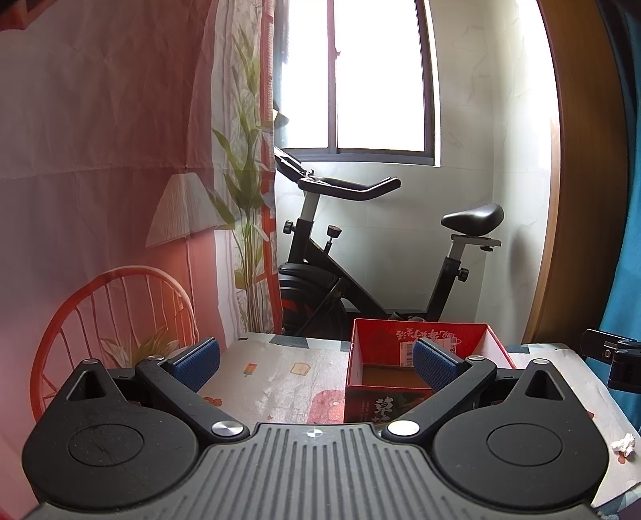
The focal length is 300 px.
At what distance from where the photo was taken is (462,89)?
3.499 ft

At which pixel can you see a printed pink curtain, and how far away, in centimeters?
(100, 160), 30.4 centimeters

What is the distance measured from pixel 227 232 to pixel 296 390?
1.307ft

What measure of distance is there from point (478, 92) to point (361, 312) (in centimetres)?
114.1

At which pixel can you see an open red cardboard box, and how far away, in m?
[383,375], 0.619 m

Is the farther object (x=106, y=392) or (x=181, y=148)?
(x=181, y=148)

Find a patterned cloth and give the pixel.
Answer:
[281,376]

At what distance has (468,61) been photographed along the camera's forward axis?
100.6 cm

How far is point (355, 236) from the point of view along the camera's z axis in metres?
1.376

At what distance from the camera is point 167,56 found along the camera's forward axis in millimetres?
377

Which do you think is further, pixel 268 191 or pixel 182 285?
pixel 268 191

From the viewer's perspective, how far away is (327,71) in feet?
4.244

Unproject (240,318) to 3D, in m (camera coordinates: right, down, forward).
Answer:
(-0.208, 0.135, 0.806)

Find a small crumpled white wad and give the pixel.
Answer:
[623,445]

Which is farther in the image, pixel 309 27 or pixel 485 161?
pixel 309 27

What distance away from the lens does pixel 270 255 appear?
988 mm

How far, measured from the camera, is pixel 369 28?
46.38 inches

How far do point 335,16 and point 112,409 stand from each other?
1800 millimetres

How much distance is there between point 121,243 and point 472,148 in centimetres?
136.0

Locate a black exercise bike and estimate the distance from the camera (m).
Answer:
[347, 283], 1.145 m

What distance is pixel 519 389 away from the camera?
0.067 metres

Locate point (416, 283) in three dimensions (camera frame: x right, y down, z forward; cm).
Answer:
(47.7, 6.8, 136.6)
